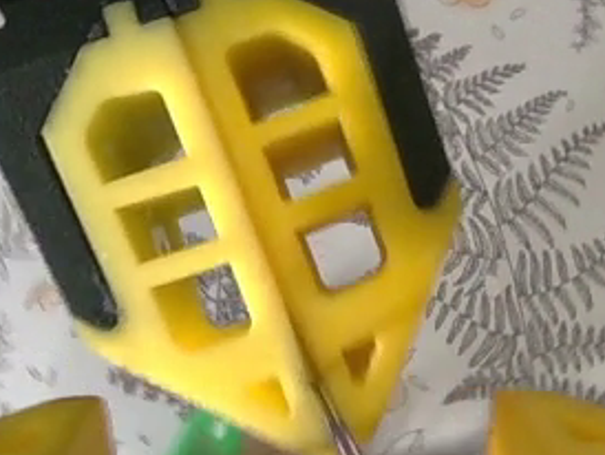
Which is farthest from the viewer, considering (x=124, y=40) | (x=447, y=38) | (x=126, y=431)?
(x=447, y=38)

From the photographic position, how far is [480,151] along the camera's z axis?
30.4 centimetres

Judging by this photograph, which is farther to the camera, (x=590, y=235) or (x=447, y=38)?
(x=447, y=38)

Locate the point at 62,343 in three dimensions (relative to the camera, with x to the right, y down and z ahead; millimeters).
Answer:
(-77, 37, 284)

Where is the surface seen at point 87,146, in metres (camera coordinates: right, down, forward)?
(-0.026, -0.010, 0.104)

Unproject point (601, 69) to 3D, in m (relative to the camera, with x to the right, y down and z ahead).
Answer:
(0.110, -0.058, 0.314)

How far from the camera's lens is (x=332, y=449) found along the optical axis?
0.391ft

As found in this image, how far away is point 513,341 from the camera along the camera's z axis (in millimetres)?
280

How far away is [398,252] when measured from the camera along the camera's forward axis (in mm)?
112

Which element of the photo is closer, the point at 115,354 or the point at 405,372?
the point at 115,354

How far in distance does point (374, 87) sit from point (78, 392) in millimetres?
202

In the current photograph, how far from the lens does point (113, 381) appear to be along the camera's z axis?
279 mm

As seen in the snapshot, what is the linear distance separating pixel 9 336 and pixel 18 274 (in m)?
0.021

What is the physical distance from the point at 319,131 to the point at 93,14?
0.031 metres

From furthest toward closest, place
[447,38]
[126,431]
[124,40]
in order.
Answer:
1. [447,38]
2. [126,431]
3. [124,40]

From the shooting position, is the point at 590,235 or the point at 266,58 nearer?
the point at 266,58

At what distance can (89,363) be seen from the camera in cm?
28.1

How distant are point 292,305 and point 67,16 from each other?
0.046 m

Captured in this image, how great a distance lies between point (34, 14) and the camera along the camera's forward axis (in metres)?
0.103

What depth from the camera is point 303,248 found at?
0.111 m

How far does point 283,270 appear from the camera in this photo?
0.110 meters
